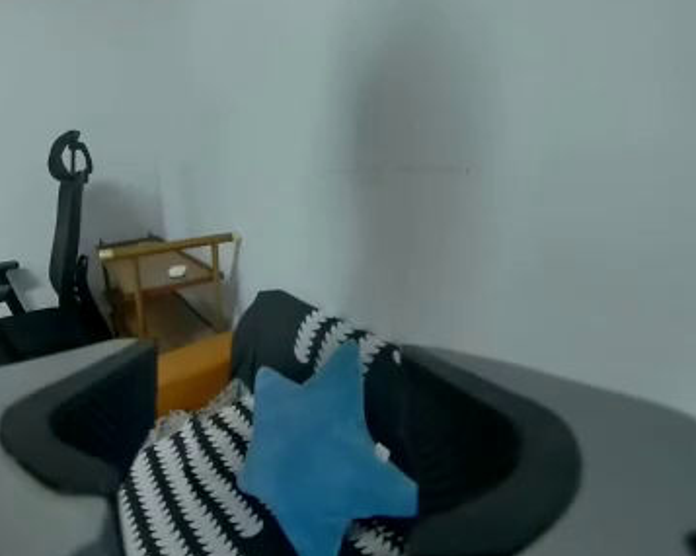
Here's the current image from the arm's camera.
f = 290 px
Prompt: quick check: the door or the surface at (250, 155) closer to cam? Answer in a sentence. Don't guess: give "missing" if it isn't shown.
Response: missing

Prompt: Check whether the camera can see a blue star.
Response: yes

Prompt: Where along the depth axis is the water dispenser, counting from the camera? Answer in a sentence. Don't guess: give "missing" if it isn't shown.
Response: missing

